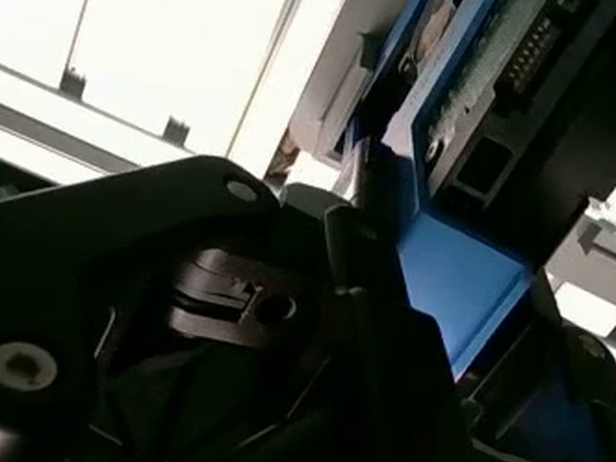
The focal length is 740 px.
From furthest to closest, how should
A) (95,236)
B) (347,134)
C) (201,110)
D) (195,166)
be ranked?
(201,110), (347,134), (195,166), (95,236)

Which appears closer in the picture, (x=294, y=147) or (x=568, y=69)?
(x=568, y=69)

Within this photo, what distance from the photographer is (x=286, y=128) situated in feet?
0.92

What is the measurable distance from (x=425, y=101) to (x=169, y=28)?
14.7 centimetres

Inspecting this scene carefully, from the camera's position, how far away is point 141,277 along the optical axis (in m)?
0.09

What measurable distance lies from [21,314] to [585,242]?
0.782 feet

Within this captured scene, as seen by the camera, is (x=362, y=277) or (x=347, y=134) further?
(x=347, y=134)

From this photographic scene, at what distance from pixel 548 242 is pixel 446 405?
4.2 cm

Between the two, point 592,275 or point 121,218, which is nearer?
point 121,218

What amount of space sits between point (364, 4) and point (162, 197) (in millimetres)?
169

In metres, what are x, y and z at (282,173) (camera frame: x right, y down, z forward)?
(-0.009, -0.022, 0.287)

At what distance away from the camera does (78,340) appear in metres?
0.07

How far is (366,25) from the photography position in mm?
254

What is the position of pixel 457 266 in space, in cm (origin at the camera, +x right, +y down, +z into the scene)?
(2.4, 0.6, 11.7)

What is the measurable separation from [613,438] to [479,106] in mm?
53

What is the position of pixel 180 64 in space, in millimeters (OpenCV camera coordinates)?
(-45, -59, 270)

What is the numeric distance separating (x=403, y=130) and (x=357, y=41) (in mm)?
115

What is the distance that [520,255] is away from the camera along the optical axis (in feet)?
0.38

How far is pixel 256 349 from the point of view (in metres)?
0.11

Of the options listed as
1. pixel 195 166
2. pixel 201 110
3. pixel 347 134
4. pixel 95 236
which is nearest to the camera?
pixel 95 236

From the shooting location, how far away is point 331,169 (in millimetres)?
280

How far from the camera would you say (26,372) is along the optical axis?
6.8cm

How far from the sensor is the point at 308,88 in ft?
0.88
